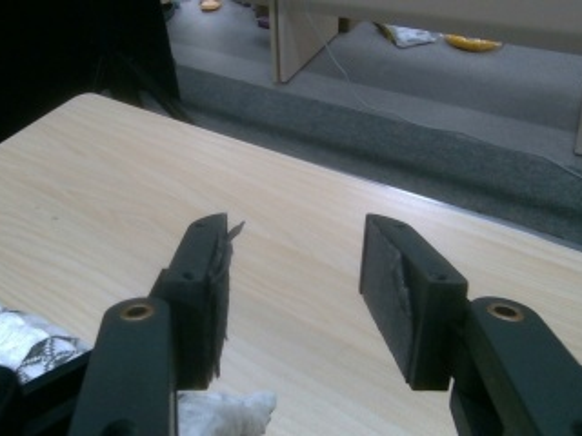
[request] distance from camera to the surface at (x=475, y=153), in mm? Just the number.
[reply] 1413
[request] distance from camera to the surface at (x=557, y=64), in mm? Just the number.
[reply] 1788
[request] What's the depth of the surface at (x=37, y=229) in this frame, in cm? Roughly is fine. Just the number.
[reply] 40
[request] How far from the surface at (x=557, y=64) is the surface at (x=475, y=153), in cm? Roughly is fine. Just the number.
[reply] 77
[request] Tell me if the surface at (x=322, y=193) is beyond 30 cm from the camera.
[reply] Yes
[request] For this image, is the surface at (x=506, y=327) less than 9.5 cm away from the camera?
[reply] Yes
